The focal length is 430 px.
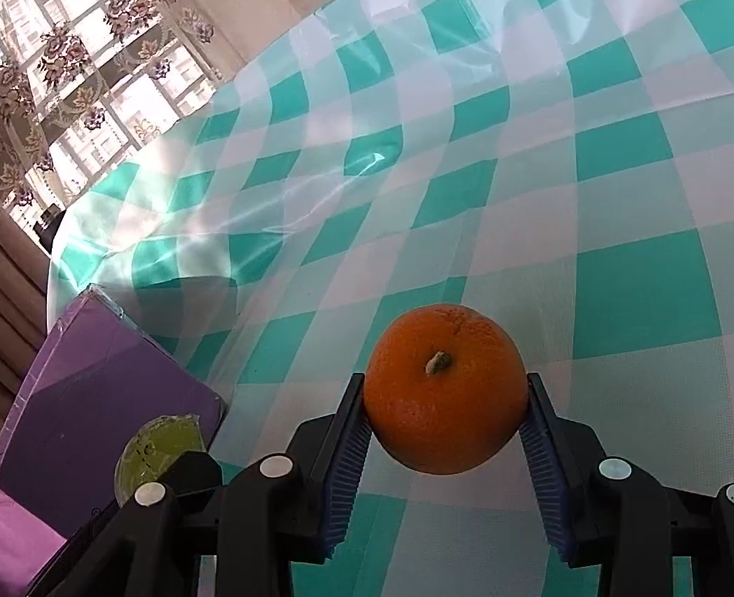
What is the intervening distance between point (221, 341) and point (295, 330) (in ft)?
0.349

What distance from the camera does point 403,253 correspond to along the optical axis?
269mm

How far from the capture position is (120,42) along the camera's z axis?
93.7 cm

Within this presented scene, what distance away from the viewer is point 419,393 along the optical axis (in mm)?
99

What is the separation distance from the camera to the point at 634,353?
129mm

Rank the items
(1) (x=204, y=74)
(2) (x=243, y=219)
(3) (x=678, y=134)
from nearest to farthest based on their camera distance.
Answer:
(3) (x=678, y=134) → (2) (x=243, y=219) → (1) (x=204, y=74)

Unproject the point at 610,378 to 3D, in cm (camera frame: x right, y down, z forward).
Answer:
(8.2, 2.9, 13.0)

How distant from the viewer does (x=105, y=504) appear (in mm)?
196

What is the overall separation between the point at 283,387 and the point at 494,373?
0.178 meters

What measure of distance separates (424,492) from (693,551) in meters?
0.105

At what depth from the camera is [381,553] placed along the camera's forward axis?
0.141 meters

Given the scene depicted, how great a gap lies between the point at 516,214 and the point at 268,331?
19.3cm

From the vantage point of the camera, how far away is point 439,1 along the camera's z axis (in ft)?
1.103

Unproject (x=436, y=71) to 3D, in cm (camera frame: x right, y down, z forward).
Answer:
(6.0, -22.0, 37.3)

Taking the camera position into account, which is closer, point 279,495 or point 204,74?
point 279,495

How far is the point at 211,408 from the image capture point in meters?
0.269

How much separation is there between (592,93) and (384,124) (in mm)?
213

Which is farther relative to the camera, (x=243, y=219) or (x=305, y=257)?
(x=243, y=219)

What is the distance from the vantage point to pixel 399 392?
0.335 ft

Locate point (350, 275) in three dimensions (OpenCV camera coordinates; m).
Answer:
(-0.011, -0.015, 0.292)

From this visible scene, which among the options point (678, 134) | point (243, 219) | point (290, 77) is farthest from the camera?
point (290, 77)

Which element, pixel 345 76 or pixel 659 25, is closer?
pixel 659 25

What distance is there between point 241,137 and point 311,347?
1.132 ft
